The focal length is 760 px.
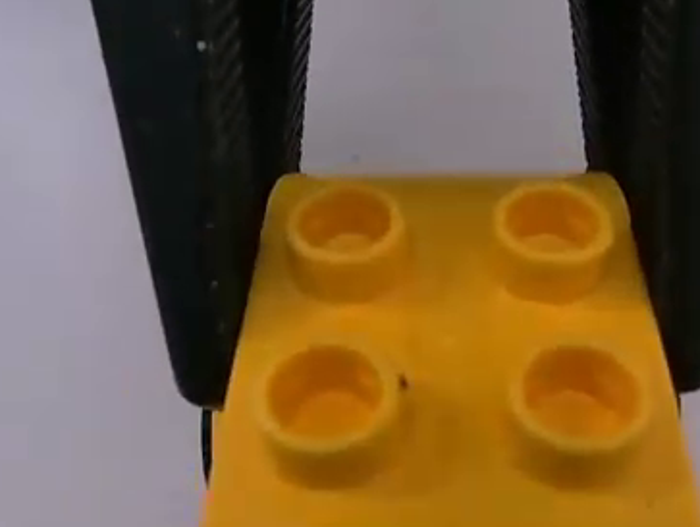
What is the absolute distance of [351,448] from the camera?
0.060 meters

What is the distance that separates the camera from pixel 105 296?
5.77 inches

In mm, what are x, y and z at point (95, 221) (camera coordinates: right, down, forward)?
(-51, -8, 161)

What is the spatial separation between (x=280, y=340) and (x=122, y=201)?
110mm

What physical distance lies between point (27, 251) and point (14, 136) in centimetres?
3.9

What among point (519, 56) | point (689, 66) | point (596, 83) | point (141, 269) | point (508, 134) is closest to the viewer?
point (689, 66)

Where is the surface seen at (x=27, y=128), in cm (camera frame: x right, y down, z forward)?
(-7.2, -3.0, 18.3)

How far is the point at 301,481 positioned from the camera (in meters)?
0.061

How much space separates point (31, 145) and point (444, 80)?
0.095 metres

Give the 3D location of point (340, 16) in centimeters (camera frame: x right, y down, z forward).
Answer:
(-0.2, -6.5, 20.9)

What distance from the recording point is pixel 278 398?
0.064 meters

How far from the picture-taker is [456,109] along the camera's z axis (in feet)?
0.588

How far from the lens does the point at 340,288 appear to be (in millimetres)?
73

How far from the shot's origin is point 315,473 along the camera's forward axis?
0.061 meters

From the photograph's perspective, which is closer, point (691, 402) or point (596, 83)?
point (596, 83)

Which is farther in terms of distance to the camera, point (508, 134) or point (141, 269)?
point (508, 134)

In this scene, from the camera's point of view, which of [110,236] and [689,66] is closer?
[689,66]

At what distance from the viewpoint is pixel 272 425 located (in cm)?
6.2

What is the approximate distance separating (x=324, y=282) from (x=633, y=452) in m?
0.032

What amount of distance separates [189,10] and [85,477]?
0.284 ft

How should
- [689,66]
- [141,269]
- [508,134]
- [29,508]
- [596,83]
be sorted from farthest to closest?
[508,134] → [141,269] → [29,508] → [596,83] → [689,66]

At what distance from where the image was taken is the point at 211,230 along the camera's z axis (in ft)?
0.215
